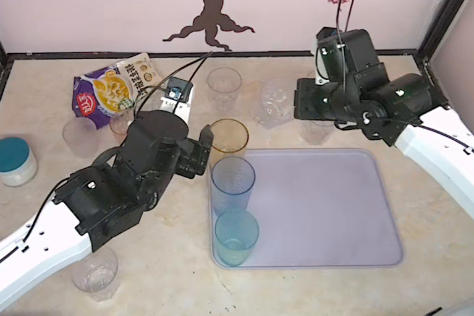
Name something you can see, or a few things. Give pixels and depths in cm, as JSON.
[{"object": "lilac plastic tray", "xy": [325, 211], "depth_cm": 92.5}, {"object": "teal frosted glass", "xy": [237, 232], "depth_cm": 88.8}, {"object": "blue tall glass", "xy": [233, 176], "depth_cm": 90.1}, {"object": "white jar teal lid", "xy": [8, 156], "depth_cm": 95.1}, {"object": "clear glass back row", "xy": [224, 82], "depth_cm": 113.7}]
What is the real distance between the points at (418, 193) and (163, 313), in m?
0.594
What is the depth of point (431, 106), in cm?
52.1
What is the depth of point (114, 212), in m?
0.493
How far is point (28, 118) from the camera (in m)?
1.097
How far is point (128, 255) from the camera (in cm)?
89.2
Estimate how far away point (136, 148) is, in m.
0.514
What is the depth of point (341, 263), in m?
0.875
